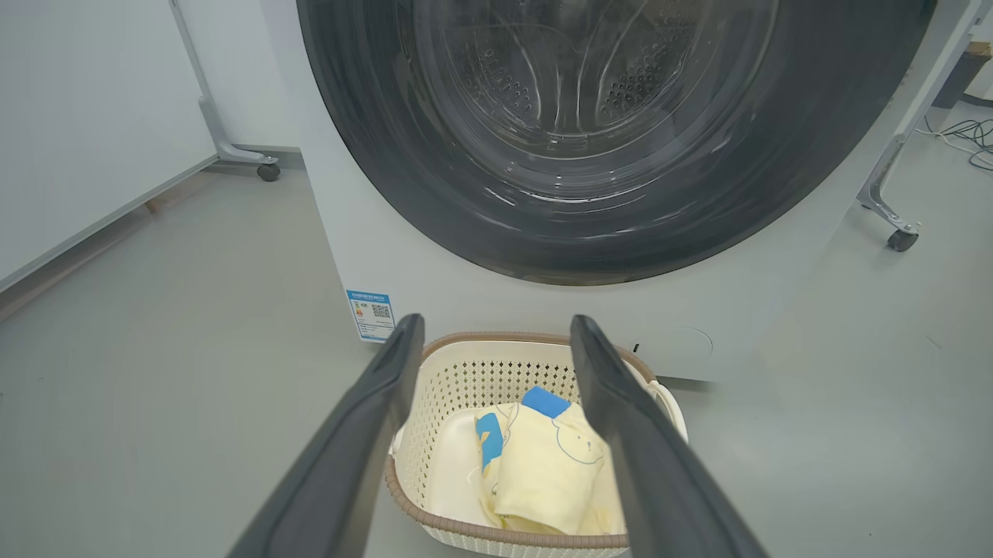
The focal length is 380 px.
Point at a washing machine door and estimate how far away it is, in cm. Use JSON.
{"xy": [621, 193], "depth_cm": 39.8}
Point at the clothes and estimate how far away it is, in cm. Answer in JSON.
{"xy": [542, 473], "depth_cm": 38.0}
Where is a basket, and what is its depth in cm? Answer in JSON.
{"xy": [504, 339], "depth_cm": 48.5}
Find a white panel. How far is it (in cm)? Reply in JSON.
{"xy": [77, 117], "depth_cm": 75.6}
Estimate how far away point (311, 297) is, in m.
0.73
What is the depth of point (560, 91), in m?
0.38
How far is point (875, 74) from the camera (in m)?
0.26
